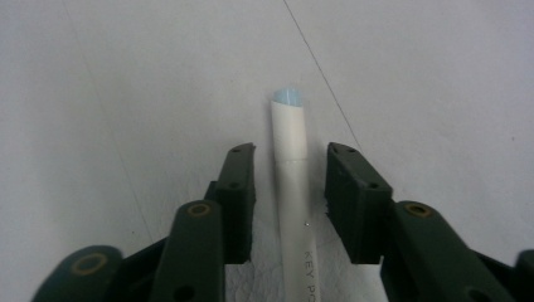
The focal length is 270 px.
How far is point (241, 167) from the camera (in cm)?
8.0
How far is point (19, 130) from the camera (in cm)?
11.3
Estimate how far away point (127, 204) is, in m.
0.109
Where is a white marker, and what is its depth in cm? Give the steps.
Location: (290, 189)
Opposite edges: (277, 197), (309, 194)
Span in the image = √((309 − 277)² + (197 − 194)²) = 32 px
Physical span ≈ 1.2 cm
Depth = focal length × physical span ÷ span in the image = 270 × 1.2 ÷ 32 = 10.1 cm
